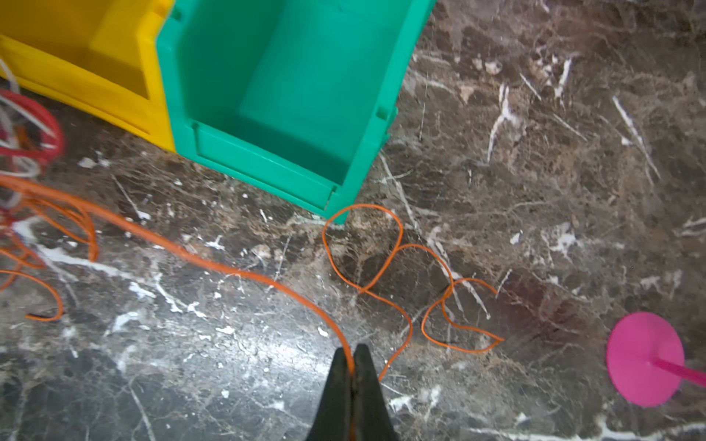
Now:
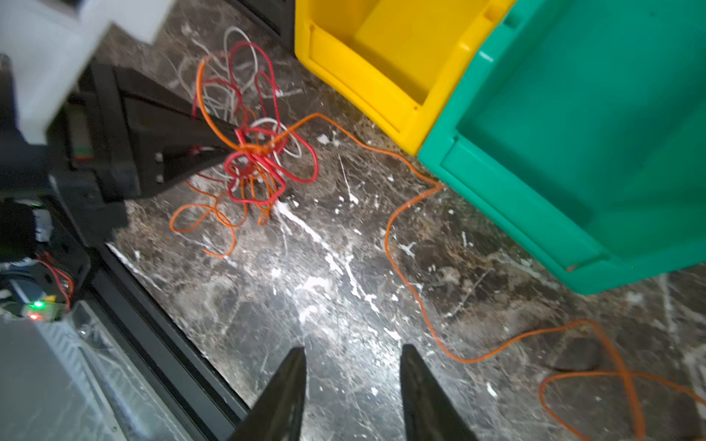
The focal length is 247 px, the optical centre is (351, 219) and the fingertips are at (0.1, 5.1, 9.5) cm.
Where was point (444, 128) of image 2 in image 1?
[177, 118]
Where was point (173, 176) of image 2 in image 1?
out of view
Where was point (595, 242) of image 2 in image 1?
[326, 181]
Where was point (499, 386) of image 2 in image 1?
[327, 325]
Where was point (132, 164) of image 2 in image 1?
out of view
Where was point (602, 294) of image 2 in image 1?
[371, 219]
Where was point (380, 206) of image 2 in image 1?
[176, 213]
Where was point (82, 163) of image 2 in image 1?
out of view
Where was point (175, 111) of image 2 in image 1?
out of view
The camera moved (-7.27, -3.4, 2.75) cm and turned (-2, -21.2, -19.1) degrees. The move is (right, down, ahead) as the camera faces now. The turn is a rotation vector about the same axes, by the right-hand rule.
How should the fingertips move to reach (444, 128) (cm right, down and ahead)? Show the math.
In image 1: (177, 118)
Lens distortion: small
With the camera's turn undone = (177, 118) rotated by (2, 21.2, 19.1) degrees = (323, 91)
Disparity in x = 323 − 444 = -121 px
Pixels from centre = 323 − 351 = -28 px
Depth = (focal length × move right − pixels from centre × move ahead) / disparity = (247 × (-7.27) − (-28) × 2.75) / (-121) = (-1795.69 − (-77)) / (-121) = -1718.69 / (-121) = 14.2 cm
Right of the camera ≈ 5.3 cm
Down from the camera ≈ -4.9 cm
From the fingertips = (right, down, depth) − fingertips = (5.3, -4.9, 14.2) − (0.1, 5.1, 9.5) = (5.2, -10.0, 4.7) cm
Between the fingers? no
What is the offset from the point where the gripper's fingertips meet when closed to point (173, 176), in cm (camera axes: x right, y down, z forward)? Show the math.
In image 1: out of view, so can't triangulate
Depth by eye ≈ 17.5 cm
Right of the camera ≈ -12.6 cm
Down from the camera ≈ -2.8 cm
From the fingertips = (right, down, depth) − fingertips = (-12.6, -2.8, 17.5) − (0.1, 5.1, 9.5) = (-12.7, -7.9, 8.0) cm
Between the fingers? no
